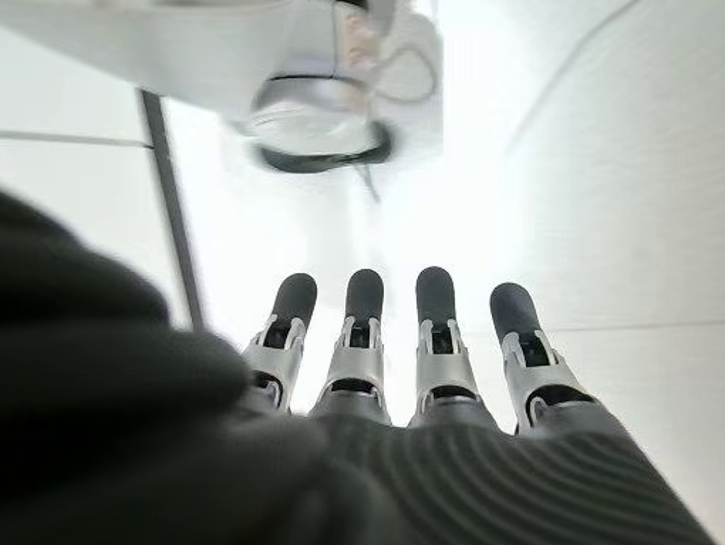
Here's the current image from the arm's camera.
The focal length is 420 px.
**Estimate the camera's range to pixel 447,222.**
It's 519 mm away.

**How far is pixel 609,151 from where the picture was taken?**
About 486 mm from the camera.

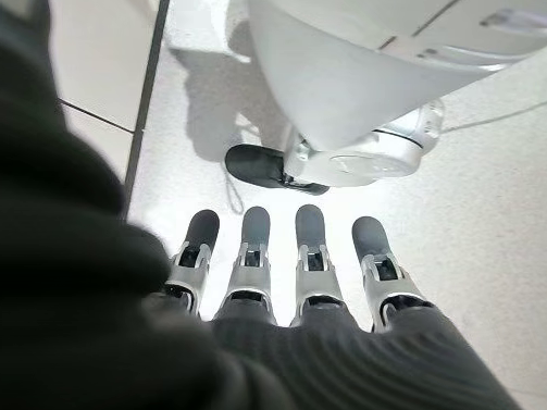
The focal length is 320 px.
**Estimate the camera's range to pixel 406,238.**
It's 517 mm away.

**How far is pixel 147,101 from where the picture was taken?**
About 466 mm from the camera.

